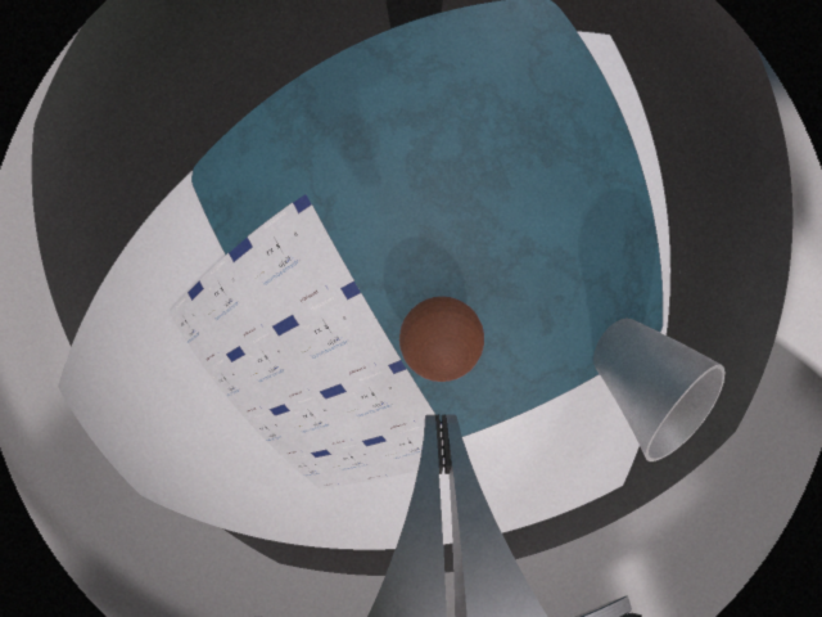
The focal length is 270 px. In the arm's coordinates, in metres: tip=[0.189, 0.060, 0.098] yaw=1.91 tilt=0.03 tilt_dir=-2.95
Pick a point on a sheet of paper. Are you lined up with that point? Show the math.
Sheet of paper: at (305, 354)
Spot straight below the gripper: (434, 355)
Offset right in the image ≈ -0.106 m
Offset up in the image ≈ -0.037 m
Image right, in the arm's axes = (cos(yaw), sin(yaw)) = (cos(1.91), sin(1.91)) = (-0.333, 0.943)
Image up, in the arm's axes = (-sin(yaw), cos(yaw)) = (-0.943, -0.333)
Move = offset right · image right + offset up · image up = -0.106 · (-0.333, 0.943) + (-0.037) · (-0.943, -0.333) = (0.070, -0.088) m
Goal = tip + move = (0.189, 0.060) + (0.070, -0.088) = (0.259, -0.028) m
Length of the move = √(0.070² + (-0.088)²) = 0.112 m
Lined up (within 0.02 m)? 0.112 ≥ 0.02, so no
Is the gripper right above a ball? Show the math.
Ball: at (442, 338)
Spot straight below the gripper: (434, 355)
Offset right in the image ≈ 0.005 m
Offset up in the image ≈ 0.010 m
Image right, in the arm's axes = (cos(yaw), sin(yaw)) = (cos(1.91), sin(1.91)) = (-0.333, 0.943)
Image up, in the arm's axes = (-sin(yaw), cos(yaw)) = (-0.943, -0.333)
Move = offset right · image right + offset up · image up = 0.005 · (-0.333, 0.943) + 0.010 · (-0.943, -0.333) = (-0.011, 0.001) m
Goal = tip + move = (0.189, 0.060) + (-0.011, 0.001) = (0.178, 0.061) m
Length of the move = √((-0.011)² + 0.001²) = 0.011 m
Lined up (within 0.02 m)? 0.011 < 0.02, so yes
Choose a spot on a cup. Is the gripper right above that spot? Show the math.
Cup: at (656, 384)
Spot straight below the gripper: (434, 355)
Offset right in the image ≈ 0.154 m
Offset up in the image ≈ -0.013 m
Image right, in the arm's axes = (cos(yaw), sin(yaw)) = (cos(1.91), sin(1.91)) = (-0.333, 0.943)
Image up, in the arm's axes = (-sin(yaw), cos(yaw)) = (-0.943, -0.333)
Move = offset right · image right + offset up · image up = 0.154 · (-0.333, 0.943) + (-0.013) · (-0.943, -0.333) = (-0.039, 0.150) m
Goal = tip + move = (0.189, 0.060) + (-0.039, 0.150) = (0.150, 0.210) m
Length of the move = √((-0.039)² + 0.150²) = 0.155 m
Lined up (within 0.02 m)? 0.155 ≥ 0.02, so no
